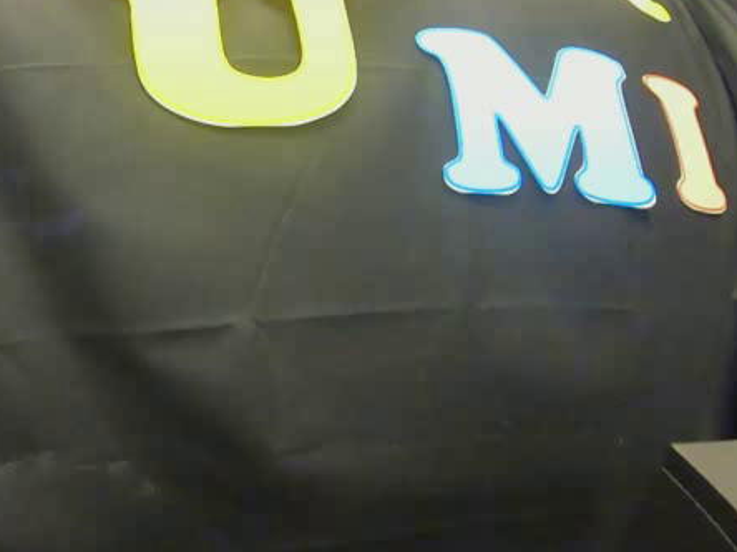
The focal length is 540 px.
camera depth of the point at 362,486 - 71.0 centimeters
nearer to lens (the point at 171,319 / the point at 439,143) - the point at 171,319
the point at 97,440 z-depth - 57.1 centimeters
the point at 444,503 distance to camera - 75.8 centimeters
the point at 203,87 distance to camera - 63.8 centimeters
the point at 32,126 depth - 54.0 centimeters
d(the point at 444,503, the point at 32,126) - 81.2 centimeters
